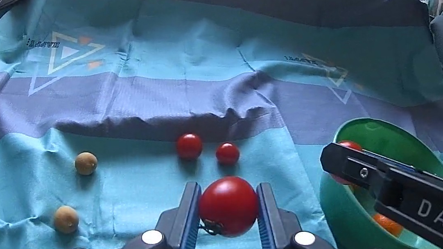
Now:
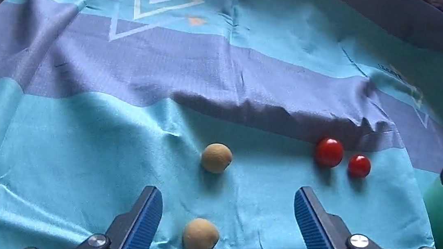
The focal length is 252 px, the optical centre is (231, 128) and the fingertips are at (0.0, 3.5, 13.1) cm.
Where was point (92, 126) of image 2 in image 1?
[9, 155]
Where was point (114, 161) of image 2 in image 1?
[19, 175]
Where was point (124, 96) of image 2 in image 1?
[30, 133]
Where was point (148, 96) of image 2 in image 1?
[44, 129]
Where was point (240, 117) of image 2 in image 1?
[103, 132]
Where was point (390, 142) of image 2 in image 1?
[267, 125]
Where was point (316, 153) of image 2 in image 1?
[177, 149]
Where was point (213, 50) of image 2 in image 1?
[99, 85]
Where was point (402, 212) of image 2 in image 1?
[281, 190]
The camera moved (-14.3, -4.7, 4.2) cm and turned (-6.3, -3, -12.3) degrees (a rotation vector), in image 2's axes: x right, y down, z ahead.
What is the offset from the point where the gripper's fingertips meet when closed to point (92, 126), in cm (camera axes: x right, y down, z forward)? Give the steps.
Match in image 1: (9, 155)
Lens distortion: too large to triangulate
Depth ≈ 19.2 cm
Right of the camera ≈ -11.9 cm
Down from the camera ≈ -0.2 cm
Offset = (right, down, depth) - fingertips = (-11.9, -0.2, 19.2) - (0.0, 3.5, 13.1) = (-11.9, -3.7, 6.1) cm
Would closing now pinch that exact spot? no
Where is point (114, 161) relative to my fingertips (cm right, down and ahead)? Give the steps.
Match in image 1: (19, 175)
Lens distortion: too large to triangulate
Depth ≈ 17.7 cm
Right of the camera ≈ -9.0 cm
Down from the camera ≈ 2.6 cm
Offset = (right, down, depth) - fingertips = (-9.0, 2.6, 17.7) - (0.0, 3.5, 13.1) = (-9.0, -0.9, 4.6) cm
Would closing now pinch that exact spot? no
